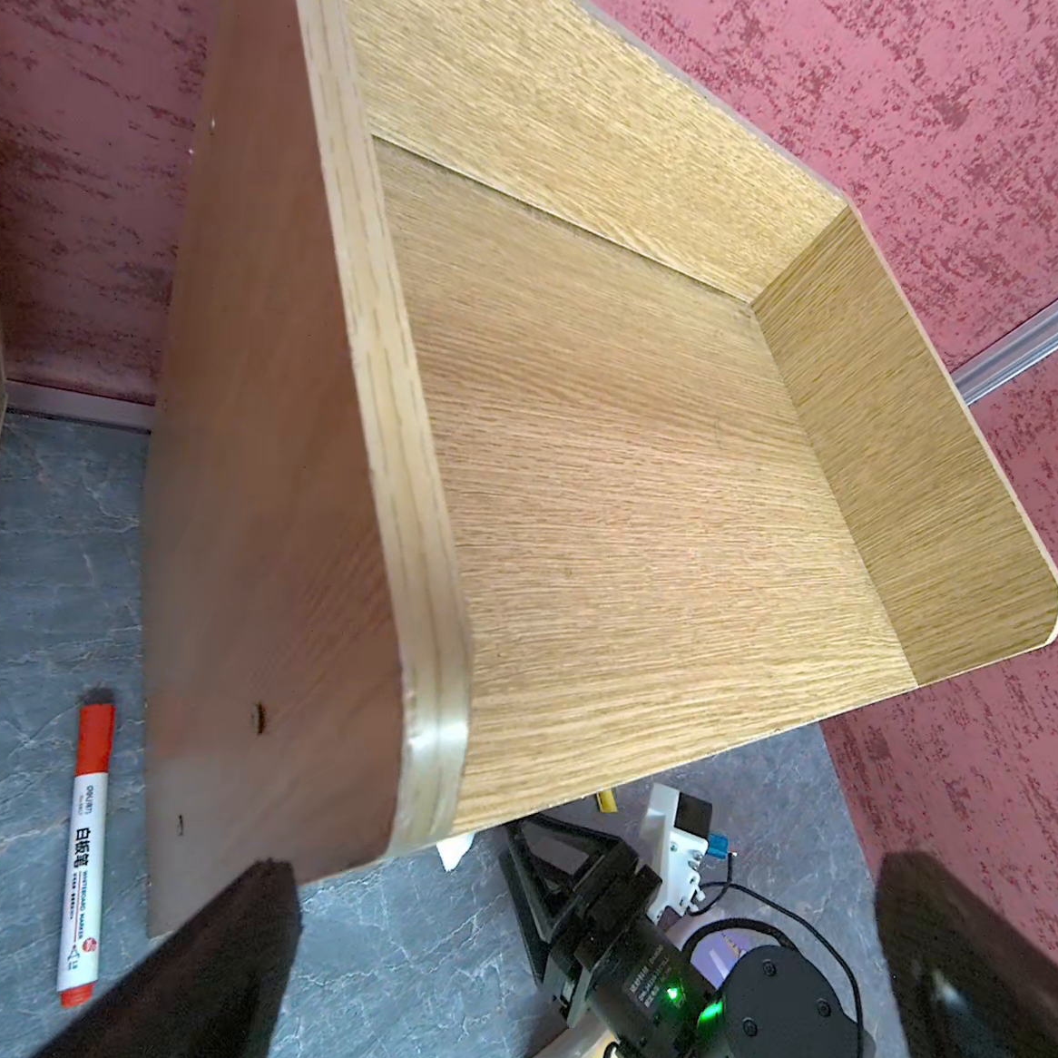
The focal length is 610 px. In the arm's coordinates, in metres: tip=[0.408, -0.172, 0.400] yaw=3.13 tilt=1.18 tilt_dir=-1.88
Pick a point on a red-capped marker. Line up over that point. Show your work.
Red-capped marker: at (79, 950)
Going straight down, the gripper lands at: (421, 922)
Error right in the image ≈ -0.062 m
Error up in the image ≈ 0.006 m, ignoring height (the point only appears below the landing spot because of the viewpoint)
Image right, in the arm's axes = (cos(yaw), sin(yaw)) = (cos(3.13), sin(3.13)) = (-1.000, 0.012)
Image up, in the arm's axes = (-sin(yaw), cos(yaw)) = (-0.012, -1.000)
Move = error right × image right + error up × image up = -0.062 × (-1.000, 0.012) + 0.006 × (-0.012, -1.000) = (0.062, -0.007) m
Goal = tip + move = (0.408, -0.172) + (0.062, -0.007) = (0.470, -0.179) m
Length of the move = √(0.062² + (-0.007)²) = 0.062 m
Lined up before moving (within 0.02 m)? 0.062 ≥ 0.02, so no
